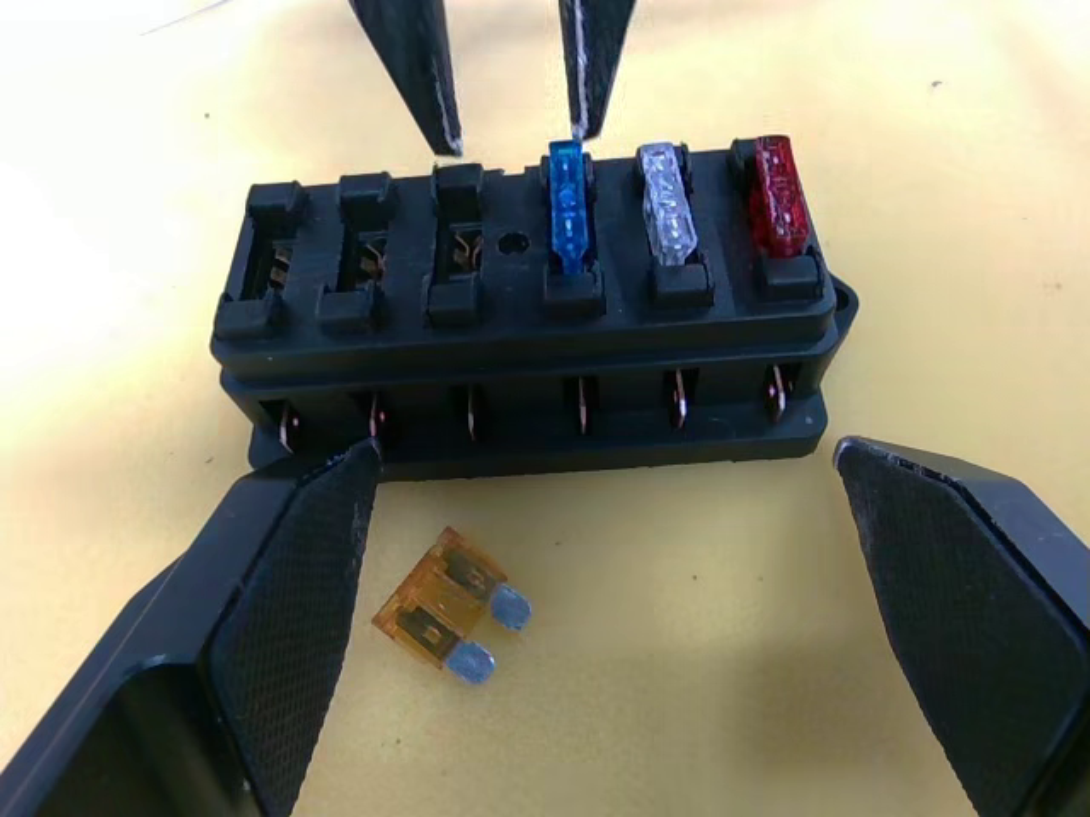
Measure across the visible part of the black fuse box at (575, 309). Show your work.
True size ≈ 10.1 cm
Edges: (214, 332), (853, 293)
Apparent size = √((853 − 214)² + (332 − 293)²) = 640 px
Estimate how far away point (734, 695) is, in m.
0.094
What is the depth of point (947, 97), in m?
0.149
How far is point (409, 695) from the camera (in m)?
0.099
